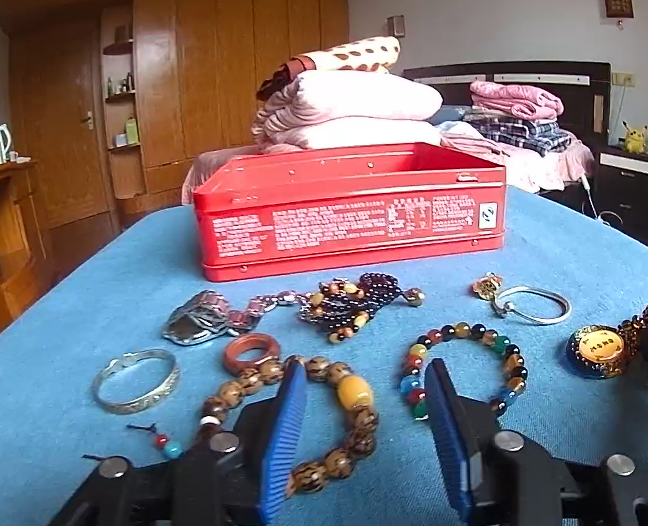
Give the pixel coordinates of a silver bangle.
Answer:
[138, 382]

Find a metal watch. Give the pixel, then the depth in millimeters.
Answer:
[203,320], 211 millimeters

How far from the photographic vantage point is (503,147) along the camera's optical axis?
4.929ft

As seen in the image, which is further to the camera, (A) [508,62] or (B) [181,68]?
(B) [181,68]

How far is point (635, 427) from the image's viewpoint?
0.10 meters

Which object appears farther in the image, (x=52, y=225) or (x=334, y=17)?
(x=334, y=17)

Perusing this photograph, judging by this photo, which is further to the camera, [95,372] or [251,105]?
[251,105]

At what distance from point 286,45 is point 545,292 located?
3889mm

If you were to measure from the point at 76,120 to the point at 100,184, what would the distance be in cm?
70.0

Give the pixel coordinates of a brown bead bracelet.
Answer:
(347, 426)

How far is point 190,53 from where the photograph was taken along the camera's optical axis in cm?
295.4

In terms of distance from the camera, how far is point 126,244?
40.4 centimetres

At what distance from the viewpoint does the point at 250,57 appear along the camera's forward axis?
3.25 metres

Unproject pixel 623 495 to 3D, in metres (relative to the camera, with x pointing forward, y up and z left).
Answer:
(0.045, -0.044, -0.055)

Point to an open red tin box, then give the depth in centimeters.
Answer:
(353, 214), 27.3 centimeters

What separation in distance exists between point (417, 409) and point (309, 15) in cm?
417.8

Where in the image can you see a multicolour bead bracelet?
[489,351]

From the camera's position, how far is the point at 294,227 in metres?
0.27

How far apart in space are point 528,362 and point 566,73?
105.43 inches

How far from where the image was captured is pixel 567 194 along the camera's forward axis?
1730mm

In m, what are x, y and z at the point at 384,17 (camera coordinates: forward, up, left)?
(3.192, 2.427, -0.528)

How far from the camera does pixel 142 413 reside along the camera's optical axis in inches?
6.01

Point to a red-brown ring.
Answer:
[253,349]
